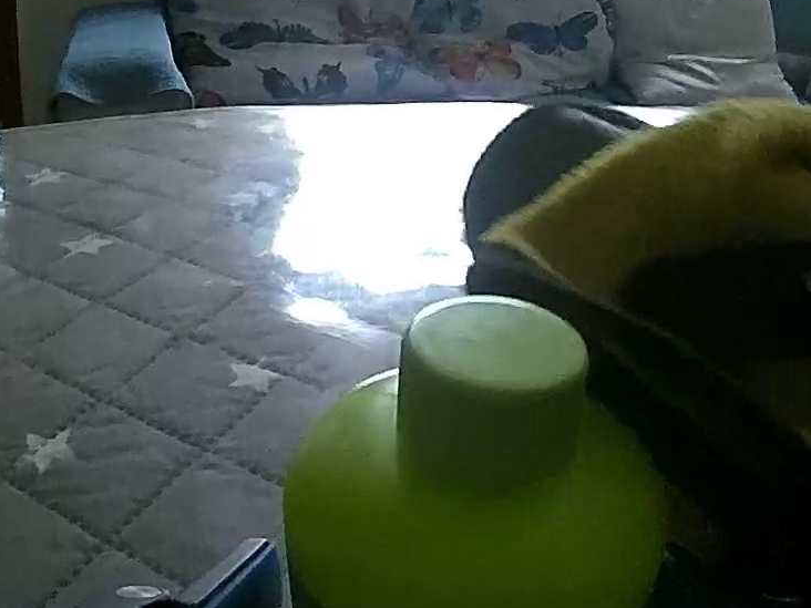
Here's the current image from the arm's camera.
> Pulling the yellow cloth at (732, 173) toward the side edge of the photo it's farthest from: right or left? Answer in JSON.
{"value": "left"}
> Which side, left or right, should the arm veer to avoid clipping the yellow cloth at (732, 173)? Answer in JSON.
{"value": "left"}
